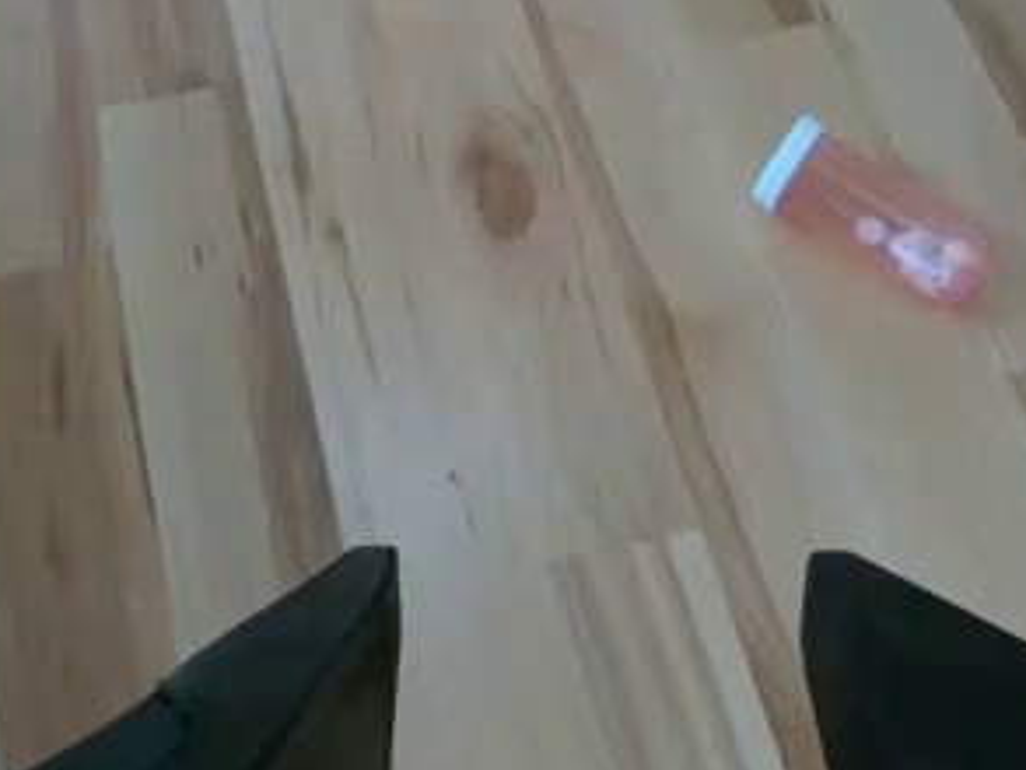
In a 1x2 grid whose cells are indexed by increasing x, which cell contains the pink bottle located at column 842, row 194, column 0 or column 1?
Answer:
column 1
Suppose the pink bottle located at column 842, row 194 gets flicked horizontally so it crosses the whole picture before leaving. Does it go right or left?
Answer:
left
